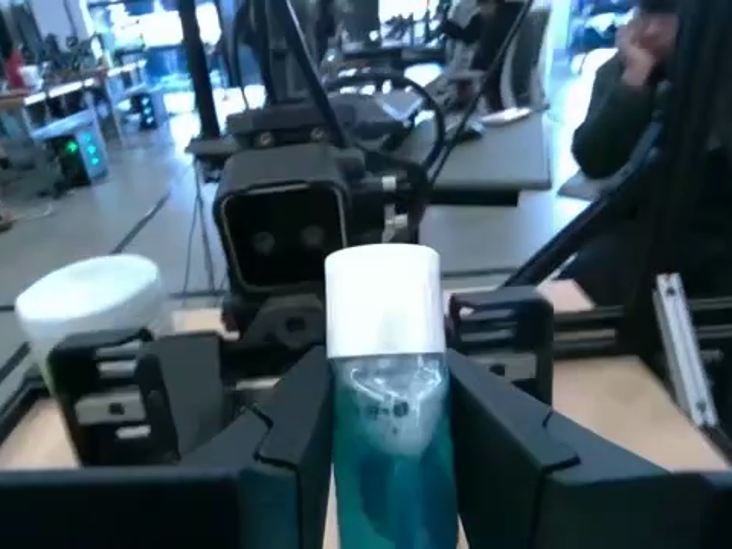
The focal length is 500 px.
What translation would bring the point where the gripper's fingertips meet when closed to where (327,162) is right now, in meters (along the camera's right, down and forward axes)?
(-0.018, -0.060, 0.067)

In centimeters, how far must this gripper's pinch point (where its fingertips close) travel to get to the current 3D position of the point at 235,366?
8.1

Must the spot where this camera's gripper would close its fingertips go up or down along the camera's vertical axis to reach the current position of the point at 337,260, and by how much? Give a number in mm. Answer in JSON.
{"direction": "up", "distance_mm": 23}

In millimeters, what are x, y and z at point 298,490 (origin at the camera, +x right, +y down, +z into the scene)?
(-9, 27, 61)

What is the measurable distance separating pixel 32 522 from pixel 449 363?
0.074m

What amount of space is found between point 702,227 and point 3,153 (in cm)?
469.4

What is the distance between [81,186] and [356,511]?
16.683 feet

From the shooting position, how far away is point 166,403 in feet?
0.547

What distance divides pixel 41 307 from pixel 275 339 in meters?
0.274

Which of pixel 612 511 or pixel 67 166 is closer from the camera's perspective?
pixel 612 511

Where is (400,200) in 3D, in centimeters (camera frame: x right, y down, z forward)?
(1.2, -2.7, 18.2)

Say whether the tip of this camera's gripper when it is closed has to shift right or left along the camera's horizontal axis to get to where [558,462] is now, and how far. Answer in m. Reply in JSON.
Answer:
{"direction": "right", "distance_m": 0.020}

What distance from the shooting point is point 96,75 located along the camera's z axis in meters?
4.165

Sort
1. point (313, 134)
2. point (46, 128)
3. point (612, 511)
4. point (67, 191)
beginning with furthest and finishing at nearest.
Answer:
point (67, 191) → point (46, 128) → point (313, 134) → point (612, 511)

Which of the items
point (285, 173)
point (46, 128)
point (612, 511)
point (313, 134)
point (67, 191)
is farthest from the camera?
point (67, 191)

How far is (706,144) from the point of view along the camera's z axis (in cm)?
47.1

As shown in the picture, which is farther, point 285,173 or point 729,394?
point 729,394

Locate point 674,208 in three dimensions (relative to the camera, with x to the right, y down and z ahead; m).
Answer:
(0.303, -0.065, 0.501)

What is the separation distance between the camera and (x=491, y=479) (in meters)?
0.076

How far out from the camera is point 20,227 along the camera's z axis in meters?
3.617

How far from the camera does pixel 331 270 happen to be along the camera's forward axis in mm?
93

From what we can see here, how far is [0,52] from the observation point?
3.654m

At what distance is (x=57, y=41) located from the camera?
3.917 metres

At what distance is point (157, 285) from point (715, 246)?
541mm

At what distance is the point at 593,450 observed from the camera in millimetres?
64

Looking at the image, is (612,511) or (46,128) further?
(46,128)

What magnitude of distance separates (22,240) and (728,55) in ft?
13.330
